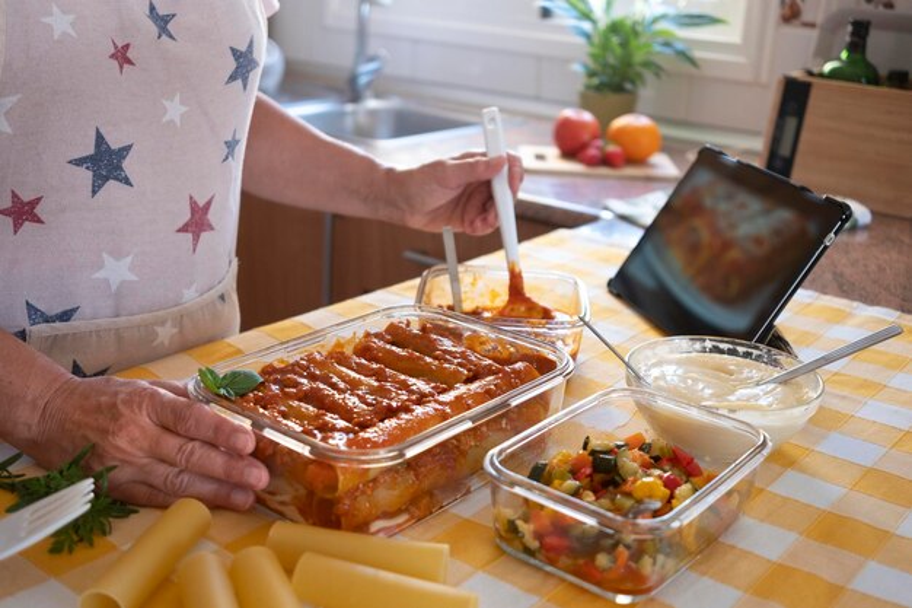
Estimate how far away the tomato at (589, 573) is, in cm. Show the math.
Endpoints: (578, 573), (602, 573)
Actual span ≈ 1.8 cm
Span in pixels = 602 - 578 = 24 px
Focal length ≈ 1060 px
Depth = focal length × actual span / span in pixels = 1060 × 1.8 / 24 = 79.5 cm
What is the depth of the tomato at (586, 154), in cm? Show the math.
Endpoints: (574, 157), (603, 157)
Actual span ≈ 6.2 cm
Span in pixels = 603 - 574 = 29 px
Depth = focal length × actual span / span in pixels = 1060 × 6.2 / 29 = 226.6 cm
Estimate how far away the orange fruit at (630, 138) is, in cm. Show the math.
Endpoints: (605, 136), (662, 136)
Actual span ≈ 12.1 cm
Span in pixels = 662 - 605 = 57 px
Depth = focal length × actual span / span in pixels = 1060 × 12.1 / 57 = 225.0 cm
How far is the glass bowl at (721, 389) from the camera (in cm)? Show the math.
Endpoints: (641, 345), (812, 417)
Actual span ≈ 18.4 cm
Span in pixels = √((812 - 641)² + (417 - 345)²) = 186 px
Depth = focal length × actual span / span in pixels = 1060 × 18.4 / 186 = 104.9 cm
